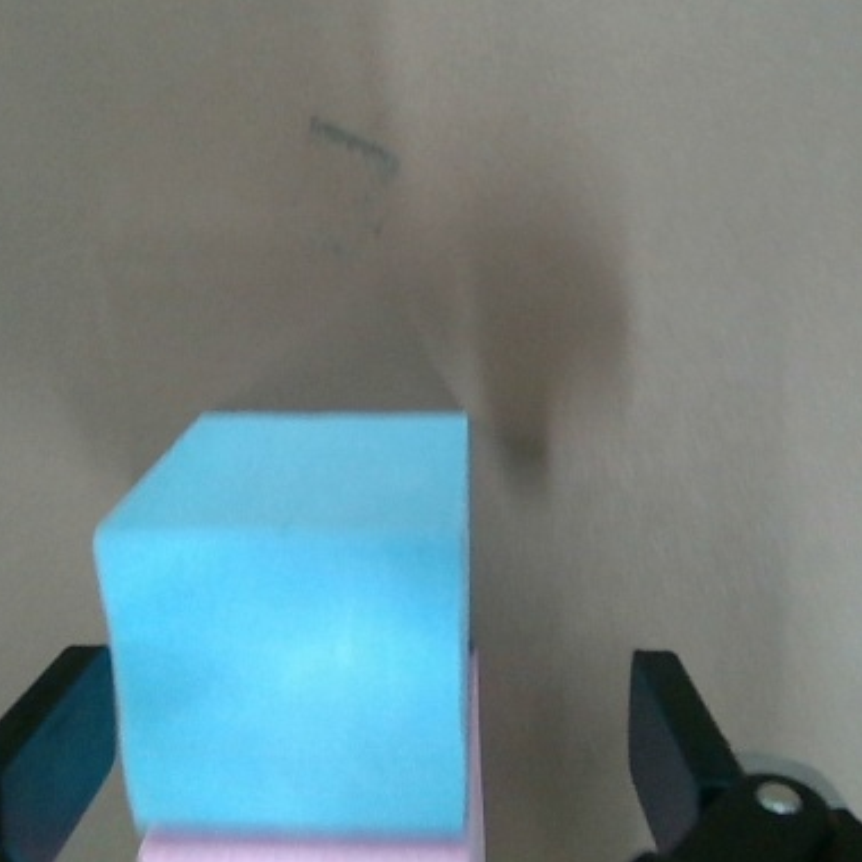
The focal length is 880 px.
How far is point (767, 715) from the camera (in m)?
0.209
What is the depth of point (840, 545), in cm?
19.7
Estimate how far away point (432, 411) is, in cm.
19.4
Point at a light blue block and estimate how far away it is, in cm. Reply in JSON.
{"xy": [286, 561], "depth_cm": 13.9}
